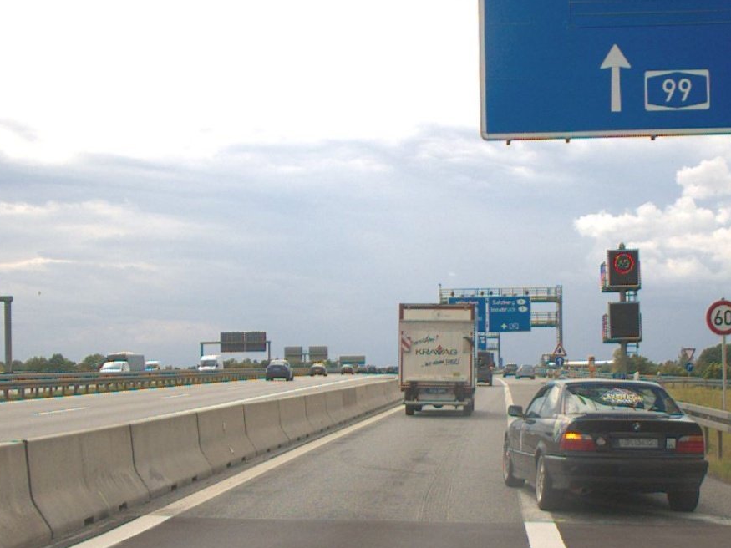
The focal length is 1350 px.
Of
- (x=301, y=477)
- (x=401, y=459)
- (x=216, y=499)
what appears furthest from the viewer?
(x=401, y=459)

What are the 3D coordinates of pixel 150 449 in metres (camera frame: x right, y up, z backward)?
(-2.49, -1.93, -15.58)

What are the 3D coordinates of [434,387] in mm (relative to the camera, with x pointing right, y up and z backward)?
(1970, -3057, -38220)

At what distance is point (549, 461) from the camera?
14105 millimetres

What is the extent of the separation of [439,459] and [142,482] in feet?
25.6

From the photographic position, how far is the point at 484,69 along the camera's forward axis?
74.6 feet

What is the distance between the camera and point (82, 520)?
12282 mm

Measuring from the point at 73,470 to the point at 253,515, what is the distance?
2027mm

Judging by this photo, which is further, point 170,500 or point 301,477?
point 301,477

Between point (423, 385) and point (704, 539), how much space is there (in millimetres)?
26544

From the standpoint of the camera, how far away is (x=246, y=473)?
1856cm

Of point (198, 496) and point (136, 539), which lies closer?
point (136, 539)

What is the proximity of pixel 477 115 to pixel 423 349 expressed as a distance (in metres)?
16.0

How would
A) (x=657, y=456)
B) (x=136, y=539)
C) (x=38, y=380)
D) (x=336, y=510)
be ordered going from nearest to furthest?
(x=136, y=539) < (x=657, y=456) < (x=336, y=510) < (x=38, y=380)

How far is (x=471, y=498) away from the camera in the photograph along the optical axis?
15.2m

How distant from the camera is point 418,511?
45.4 feet

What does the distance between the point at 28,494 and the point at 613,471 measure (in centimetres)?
551

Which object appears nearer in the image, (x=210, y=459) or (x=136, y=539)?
(x=136, y=539)

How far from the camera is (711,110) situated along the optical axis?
2242 cm

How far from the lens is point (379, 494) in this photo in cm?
1564

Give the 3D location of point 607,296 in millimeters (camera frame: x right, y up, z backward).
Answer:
(10938, -957, -61063)

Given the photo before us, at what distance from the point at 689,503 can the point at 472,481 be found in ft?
13.5

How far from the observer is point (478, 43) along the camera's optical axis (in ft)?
74.5
